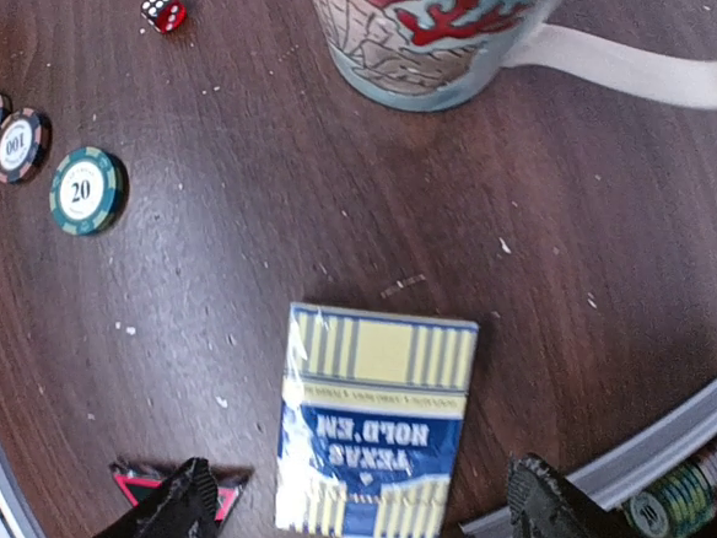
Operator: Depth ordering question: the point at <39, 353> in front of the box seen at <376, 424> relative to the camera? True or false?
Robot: false
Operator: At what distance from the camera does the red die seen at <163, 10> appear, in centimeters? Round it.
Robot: 15 centimeters
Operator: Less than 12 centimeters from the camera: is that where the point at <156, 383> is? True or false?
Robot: false
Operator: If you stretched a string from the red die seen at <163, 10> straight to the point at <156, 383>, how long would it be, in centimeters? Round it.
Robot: 17 centimeters
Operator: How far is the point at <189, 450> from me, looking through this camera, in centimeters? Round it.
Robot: 16 centimeters
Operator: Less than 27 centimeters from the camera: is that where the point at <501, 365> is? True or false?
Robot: true
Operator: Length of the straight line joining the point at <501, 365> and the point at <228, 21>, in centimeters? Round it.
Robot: 19 centimeters
